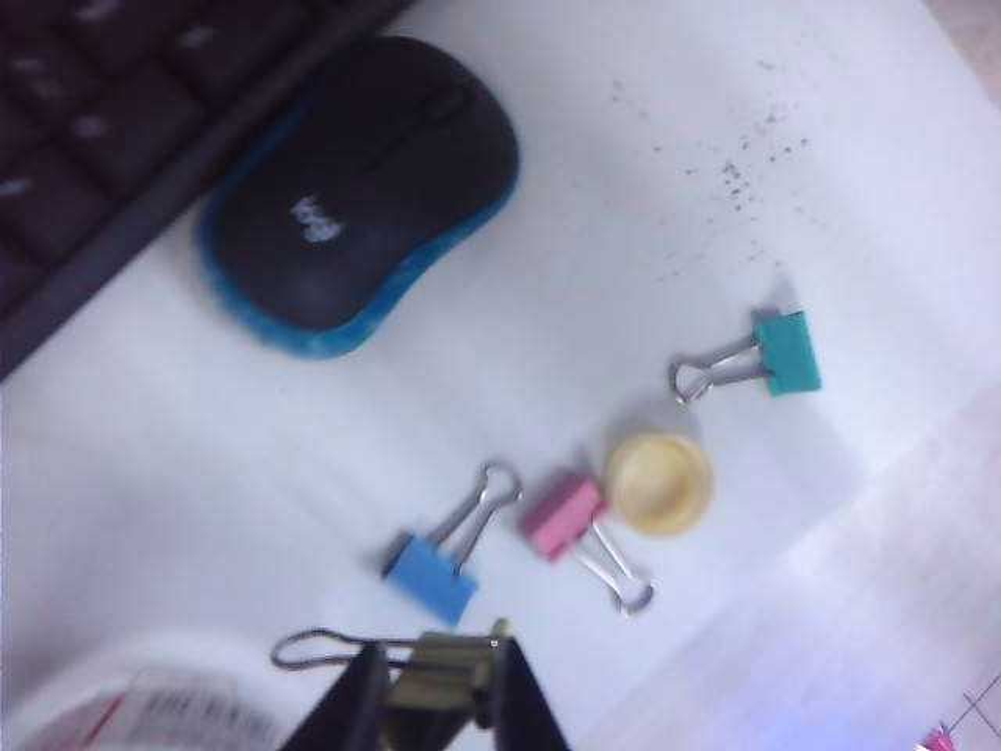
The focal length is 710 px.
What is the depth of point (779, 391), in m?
0.236
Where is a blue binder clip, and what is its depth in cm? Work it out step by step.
Location: (429, 574)
Edges: (417, 600), (493, 462)
Size in the image = sqrt((493 - 417)^2 + (600 - 462)^2) = 158 px
Real size: about 4.6 cm
Depth = focal length * real size / size in the image = 710 * 4.6 / 158 = 20.7 cm
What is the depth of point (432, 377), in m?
0.217
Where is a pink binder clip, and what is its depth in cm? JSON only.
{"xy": [571, 509], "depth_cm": 21.6}
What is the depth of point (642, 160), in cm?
23.2
